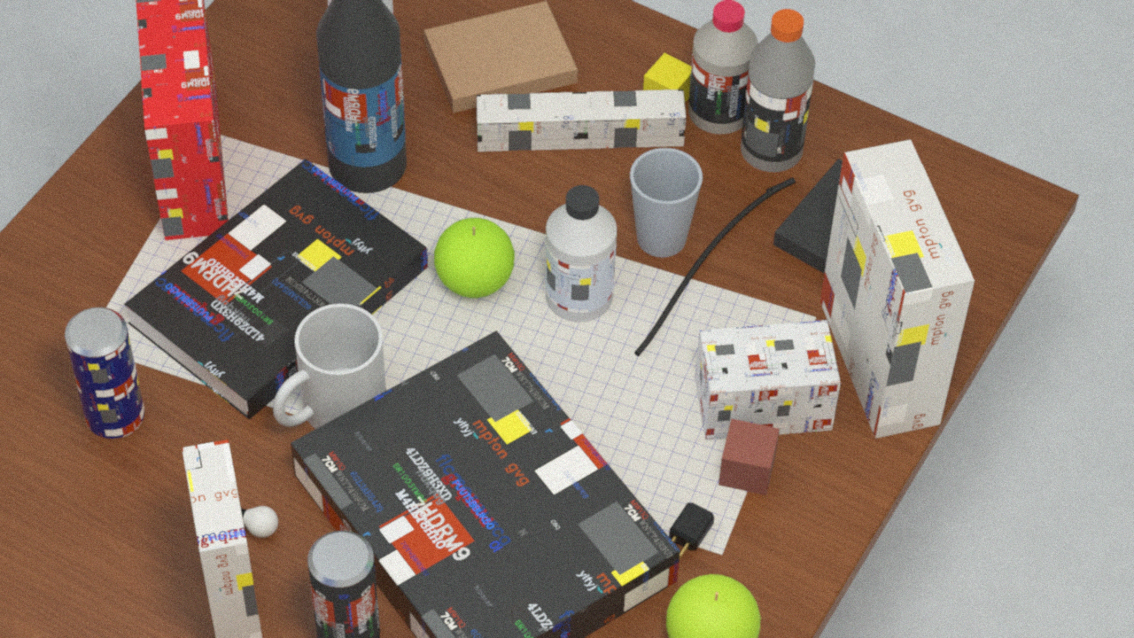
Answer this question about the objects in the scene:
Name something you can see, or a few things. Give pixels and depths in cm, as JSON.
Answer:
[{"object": "mug", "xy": [331, 351], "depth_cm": 229.1}, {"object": "bottle", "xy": [778, 96], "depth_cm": 237.9}]

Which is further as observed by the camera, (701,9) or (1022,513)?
(701,9)

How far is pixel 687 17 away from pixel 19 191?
3.003 ft

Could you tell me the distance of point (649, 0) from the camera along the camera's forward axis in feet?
11.339

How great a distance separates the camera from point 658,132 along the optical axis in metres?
2.467

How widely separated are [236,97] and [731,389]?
0.621 meters

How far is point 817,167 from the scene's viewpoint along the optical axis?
2.472 meters

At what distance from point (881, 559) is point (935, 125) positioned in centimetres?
67.2

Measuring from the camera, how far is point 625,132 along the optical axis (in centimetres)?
246.4

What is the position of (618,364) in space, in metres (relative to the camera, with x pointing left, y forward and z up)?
(-0.047, 2.329, -0.042)

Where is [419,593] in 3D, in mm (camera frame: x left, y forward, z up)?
(123, 2121, -229)

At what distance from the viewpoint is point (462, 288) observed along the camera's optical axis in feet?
7.659

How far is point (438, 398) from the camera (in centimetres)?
223.9

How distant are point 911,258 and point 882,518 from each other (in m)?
0.249

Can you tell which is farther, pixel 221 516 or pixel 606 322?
pixel 606 322

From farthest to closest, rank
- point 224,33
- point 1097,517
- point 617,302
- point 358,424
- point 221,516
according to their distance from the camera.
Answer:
point 1097,517 > point 224,33 > point 617,302 > point 358,424 > point 221,516

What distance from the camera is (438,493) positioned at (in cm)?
218.0

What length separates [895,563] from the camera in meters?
2.935
